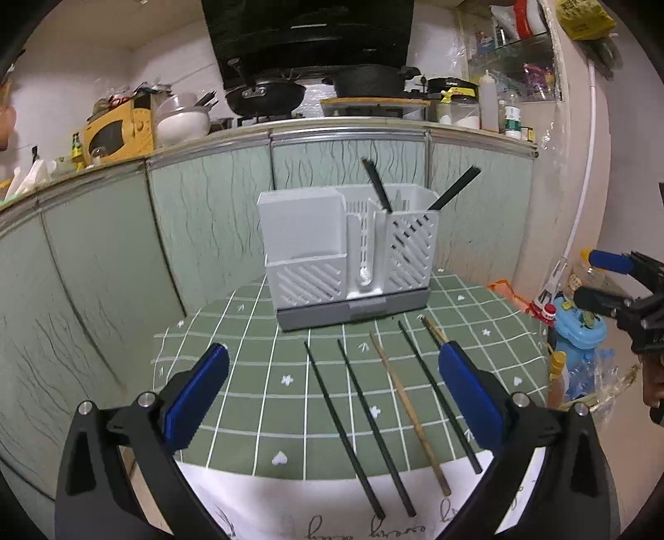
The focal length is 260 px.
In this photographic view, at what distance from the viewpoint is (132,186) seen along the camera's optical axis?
584mm

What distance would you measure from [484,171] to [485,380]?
801 millimetres

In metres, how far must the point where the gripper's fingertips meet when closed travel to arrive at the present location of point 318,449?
0.154

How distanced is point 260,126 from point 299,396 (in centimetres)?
67.7

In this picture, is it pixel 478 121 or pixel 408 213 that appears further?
pixel 478 121

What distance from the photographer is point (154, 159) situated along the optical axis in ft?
2.037

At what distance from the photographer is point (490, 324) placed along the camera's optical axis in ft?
1.135

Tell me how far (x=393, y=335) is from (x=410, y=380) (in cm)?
8.4

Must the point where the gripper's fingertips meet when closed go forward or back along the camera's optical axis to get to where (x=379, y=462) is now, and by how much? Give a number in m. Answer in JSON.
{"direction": "forward", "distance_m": 0.060}

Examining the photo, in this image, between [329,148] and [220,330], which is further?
[329,148]

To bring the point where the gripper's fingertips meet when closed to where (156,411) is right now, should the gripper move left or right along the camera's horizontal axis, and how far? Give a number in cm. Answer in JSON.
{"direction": "left", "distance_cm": 5.7}

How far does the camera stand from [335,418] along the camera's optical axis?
239mm

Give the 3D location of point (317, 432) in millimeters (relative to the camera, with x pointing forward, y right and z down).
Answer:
(224, -15, 158)

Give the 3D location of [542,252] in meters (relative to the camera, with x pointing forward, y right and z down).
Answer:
(0.673, 0.739, -0.084)

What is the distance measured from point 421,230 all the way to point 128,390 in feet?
2.785

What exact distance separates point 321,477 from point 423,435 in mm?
108

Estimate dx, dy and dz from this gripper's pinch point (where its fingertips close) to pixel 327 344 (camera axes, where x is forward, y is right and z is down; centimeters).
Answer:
(20.5, -0.7, 5.7)

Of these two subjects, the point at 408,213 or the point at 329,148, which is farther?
the point at 329,148

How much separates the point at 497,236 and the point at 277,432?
2.898ft

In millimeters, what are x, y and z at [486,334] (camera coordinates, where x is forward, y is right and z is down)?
(330, 234, 88)

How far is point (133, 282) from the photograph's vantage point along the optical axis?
615 millimetres

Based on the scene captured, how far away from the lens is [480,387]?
2.88 inches

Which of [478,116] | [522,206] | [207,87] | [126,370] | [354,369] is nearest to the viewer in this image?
[354,369]

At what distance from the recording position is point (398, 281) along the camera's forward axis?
0.362m

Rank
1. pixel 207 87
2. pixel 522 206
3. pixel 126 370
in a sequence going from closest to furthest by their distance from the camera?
pixel 126 370
pixel 522 206
pixel 207 87

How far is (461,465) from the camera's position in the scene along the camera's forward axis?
0.172 m

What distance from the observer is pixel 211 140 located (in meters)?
0.615
